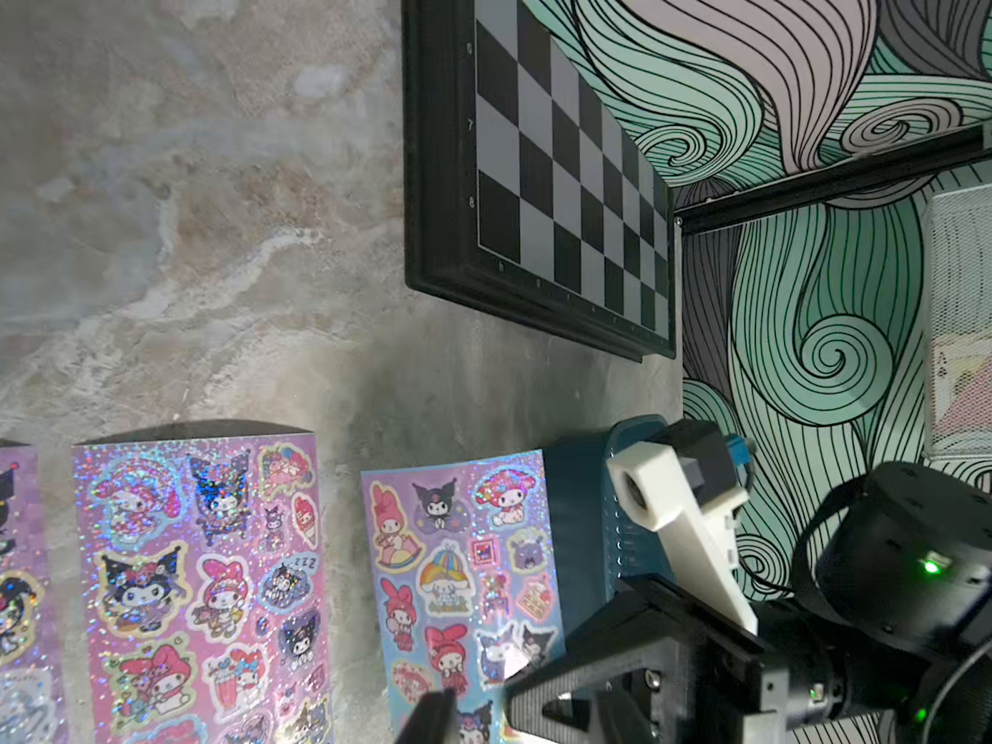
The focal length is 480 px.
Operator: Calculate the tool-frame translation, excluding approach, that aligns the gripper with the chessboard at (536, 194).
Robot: Right: 0.008 metres, then up: 0.078 metres
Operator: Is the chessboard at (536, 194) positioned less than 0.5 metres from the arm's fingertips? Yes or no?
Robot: Yes
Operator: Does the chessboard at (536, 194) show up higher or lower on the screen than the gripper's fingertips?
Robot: Higher
